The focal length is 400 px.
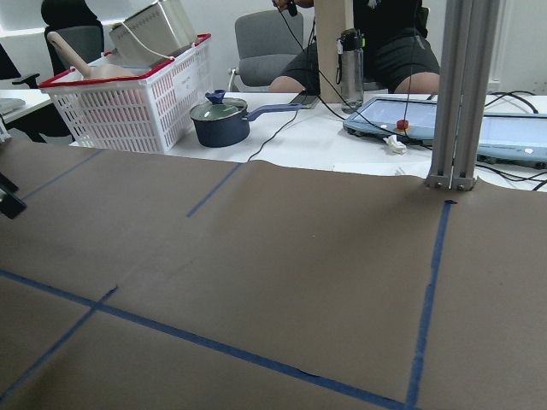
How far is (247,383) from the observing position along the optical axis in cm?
40.6

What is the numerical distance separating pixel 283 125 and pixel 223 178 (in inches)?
19.21

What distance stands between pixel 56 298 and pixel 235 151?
0.64 meters

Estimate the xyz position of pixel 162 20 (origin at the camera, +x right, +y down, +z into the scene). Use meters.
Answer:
(-0.341, -0.559, 1.206)

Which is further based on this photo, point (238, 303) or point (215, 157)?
point (215, 157)

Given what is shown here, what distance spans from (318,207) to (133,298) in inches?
12.28

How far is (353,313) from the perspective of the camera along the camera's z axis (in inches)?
18.15

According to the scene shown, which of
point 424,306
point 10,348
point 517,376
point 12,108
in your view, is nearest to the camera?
point 517,376

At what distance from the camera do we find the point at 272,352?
0.43 metres

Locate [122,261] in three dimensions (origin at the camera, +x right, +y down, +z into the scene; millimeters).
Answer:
(-233, 89, 606)

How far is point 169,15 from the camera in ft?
4.01

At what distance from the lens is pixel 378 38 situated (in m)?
1.49

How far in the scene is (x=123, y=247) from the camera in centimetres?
63.8

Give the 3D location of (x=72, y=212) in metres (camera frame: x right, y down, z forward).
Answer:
(-0.388, 0.017, 0.758)

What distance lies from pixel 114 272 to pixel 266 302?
0.25 metres

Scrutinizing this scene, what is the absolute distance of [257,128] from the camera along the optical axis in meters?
1.22

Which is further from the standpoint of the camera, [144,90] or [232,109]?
[232,109]

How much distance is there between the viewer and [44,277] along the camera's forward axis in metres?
0.60

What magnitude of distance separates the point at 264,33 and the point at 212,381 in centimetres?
232.9

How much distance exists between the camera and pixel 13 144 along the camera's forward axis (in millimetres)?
1140

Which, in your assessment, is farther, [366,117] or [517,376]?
[366,117]

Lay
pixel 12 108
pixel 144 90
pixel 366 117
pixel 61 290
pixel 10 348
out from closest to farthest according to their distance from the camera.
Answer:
pixel 10 348 < pixel 61 290 < pixel 144 90 < pixel 366 117 < pixel 12 108

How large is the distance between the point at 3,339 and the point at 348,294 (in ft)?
1.46
